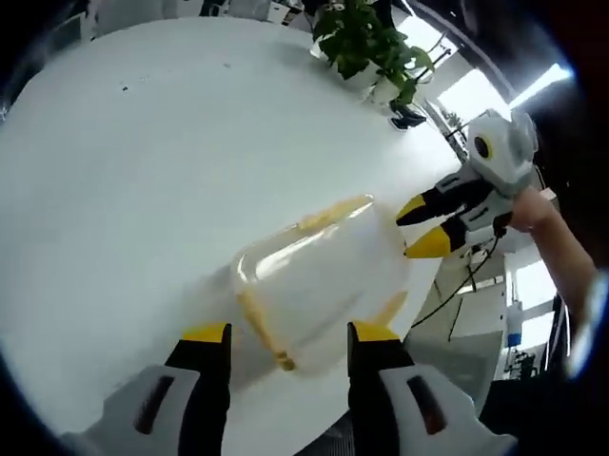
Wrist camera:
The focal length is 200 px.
Compute the depth of the white tabletop at [143, 161] in camera coordinates.
The camera sees the white tabletop at [143, 161] at a depth of 174 mm.
Compute the depth of point [277, 382] in camera coordinates.
The camera sees point [277, 382] at a depth of 163 mm.
Compute the depth of point [323, 102] in camera coordinates.
The camera sees point [323, 102] at a depth of 379 mm.
Compute the depth of point [191, 313] in camera coordinates.
The camera sees point [191, 313] at a depth of 155 mm.
Compute the depth of point [239, 111] in camera coordinates.
The camera sees point [239, 111] at a depth of 263 mm.
Compute the depth of point [402, 216] in camera coordinates.
The camera sees point [402, 216] at a depth of 221 mm.
Need depth of point [273, 107] from the camera.
Looking through the camera, point [273, 107] is about 299 mm away.
Is point [415, 274] in excess of 500 mm from the lens? Return a boolean.
False
